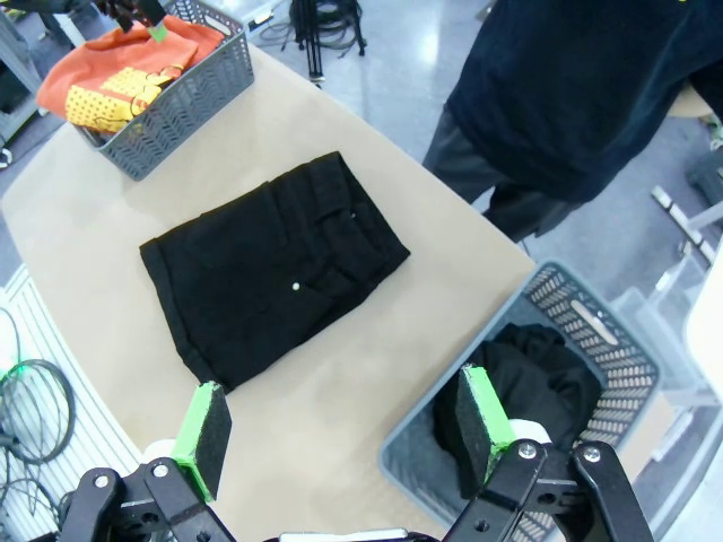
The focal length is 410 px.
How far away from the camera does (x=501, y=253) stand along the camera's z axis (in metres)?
0.565

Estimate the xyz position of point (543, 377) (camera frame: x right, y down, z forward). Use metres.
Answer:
(0.199, 0.105, 0.406)

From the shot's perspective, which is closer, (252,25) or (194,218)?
(194,218)

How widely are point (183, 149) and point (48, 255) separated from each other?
31.4 cm

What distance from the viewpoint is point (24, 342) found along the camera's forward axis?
0.680 meters

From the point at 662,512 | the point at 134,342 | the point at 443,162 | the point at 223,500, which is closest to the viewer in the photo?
the point at 223,500

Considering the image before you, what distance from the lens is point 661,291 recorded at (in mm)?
1313

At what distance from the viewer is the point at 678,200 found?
156.1 cm

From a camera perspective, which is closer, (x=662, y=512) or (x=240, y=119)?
(x=240, y=119)

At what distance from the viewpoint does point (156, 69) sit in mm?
525

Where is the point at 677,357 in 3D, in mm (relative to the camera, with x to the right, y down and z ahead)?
(1242, 300, 1249)

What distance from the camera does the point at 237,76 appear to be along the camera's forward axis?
60.7cm

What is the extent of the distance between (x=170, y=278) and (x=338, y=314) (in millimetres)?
243

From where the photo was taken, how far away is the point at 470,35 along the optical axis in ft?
5.845

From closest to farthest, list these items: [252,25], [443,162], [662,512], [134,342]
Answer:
[134,342] < [443,162] < [662,512] < [252,25]

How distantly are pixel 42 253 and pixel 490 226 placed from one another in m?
0.760

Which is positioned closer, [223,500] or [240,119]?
[223,500]

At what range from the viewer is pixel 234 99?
0.641 meters

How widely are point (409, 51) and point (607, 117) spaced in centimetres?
156.2

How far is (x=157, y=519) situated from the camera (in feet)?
0.284

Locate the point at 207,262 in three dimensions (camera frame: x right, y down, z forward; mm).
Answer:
(-207, -25, 532)

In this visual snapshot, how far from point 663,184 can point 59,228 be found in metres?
2.280

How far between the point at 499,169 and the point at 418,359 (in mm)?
395
